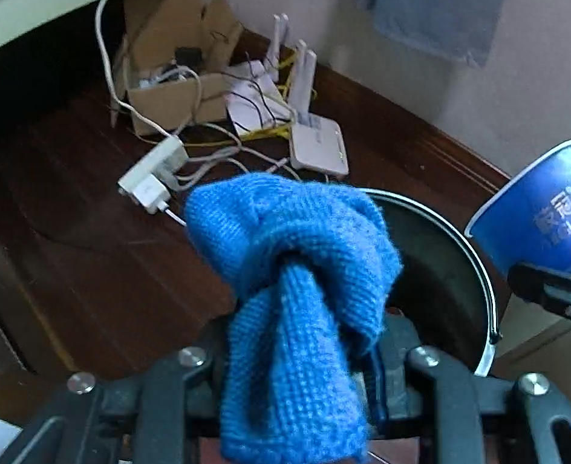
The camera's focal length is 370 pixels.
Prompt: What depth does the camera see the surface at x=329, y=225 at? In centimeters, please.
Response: 8.3 cm

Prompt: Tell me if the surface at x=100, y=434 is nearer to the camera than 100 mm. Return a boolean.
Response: true

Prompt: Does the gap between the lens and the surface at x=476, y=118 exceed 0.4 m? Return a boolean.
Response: true

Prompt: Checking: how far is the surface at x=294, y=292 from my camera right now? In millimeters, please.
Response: 79 mm

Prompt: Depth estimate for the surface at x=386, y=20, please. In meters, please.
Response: 0.434 m

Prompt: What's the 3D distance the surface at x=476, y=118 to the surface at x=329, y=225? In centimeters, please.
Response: 68.4 cm

